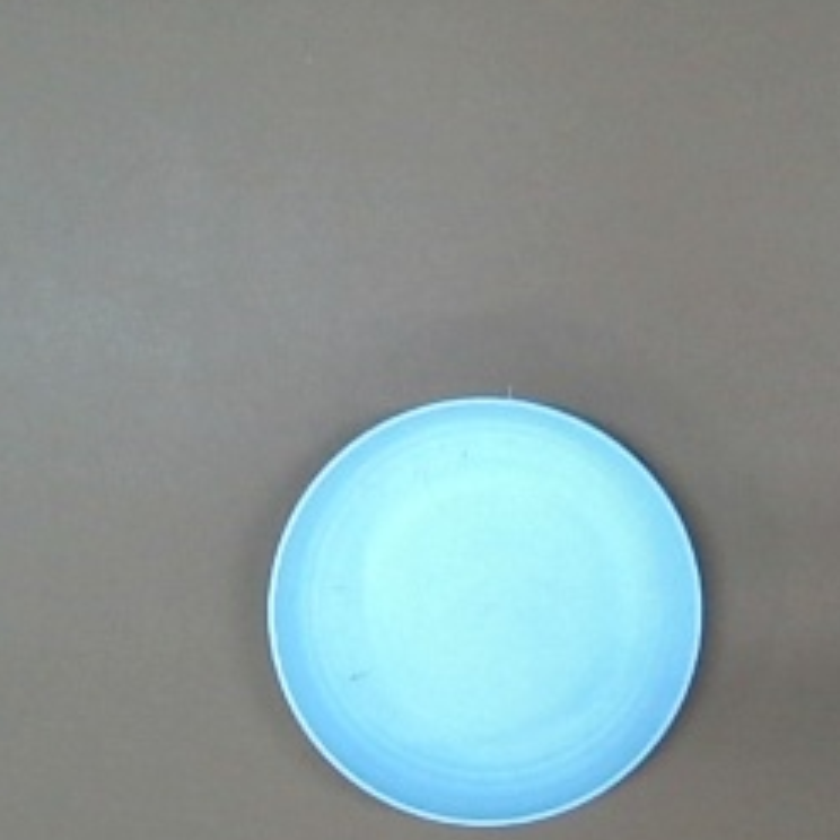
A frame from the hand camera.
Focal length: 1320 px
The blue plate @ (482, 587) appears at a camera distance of 61.6 centimeters.
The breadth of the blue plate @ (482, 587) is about 19.8 centimeters.
